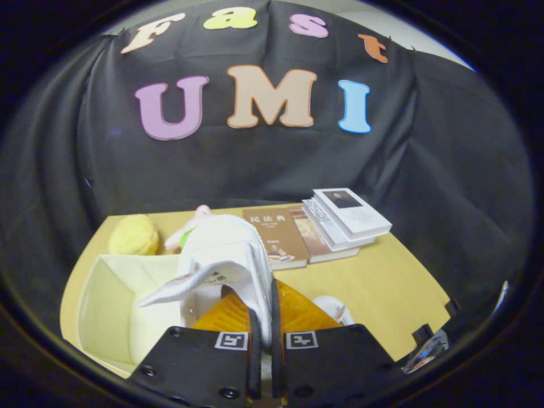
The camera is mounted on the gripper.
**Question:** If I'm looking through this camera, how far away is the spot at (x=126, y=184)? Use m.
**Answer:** 0.684 metres

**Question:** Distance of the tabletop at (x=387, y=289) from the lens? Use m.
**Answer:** 0.384 metres

